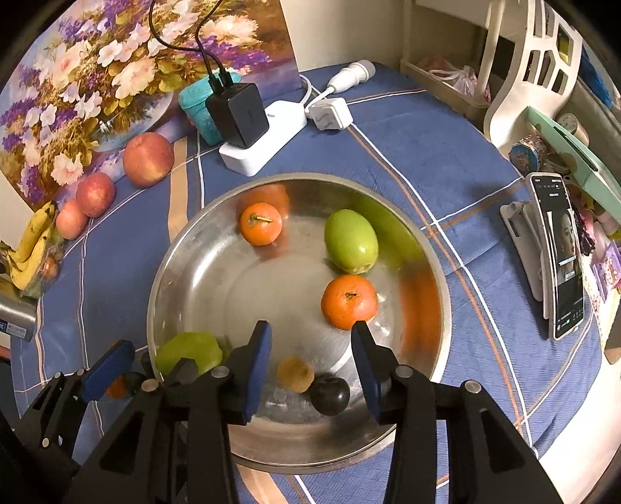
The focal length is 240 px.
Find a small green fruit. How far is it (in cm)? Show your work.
Position in the image: (350, 239)
Edges: (327, 249), (375, 234)
Size in the image = √((375 − 327)² + (249 − 234)²) = 50 px
Physical size ≈ 3.8 cm
Depth = focal length × physical size ÷ size in the image = 240 × 3.8 ÷ 50 = 18.2 cm
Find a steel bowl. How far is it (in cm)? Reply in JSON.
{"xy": [218, 284], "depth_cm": 20.4}
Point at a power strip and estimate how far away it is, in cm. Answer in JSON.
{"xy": [285, 116], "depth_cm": 24.5}
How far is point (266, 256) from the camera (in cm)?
21.0
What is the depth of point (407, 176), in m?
0.223
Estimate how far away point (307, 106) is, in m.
0.273
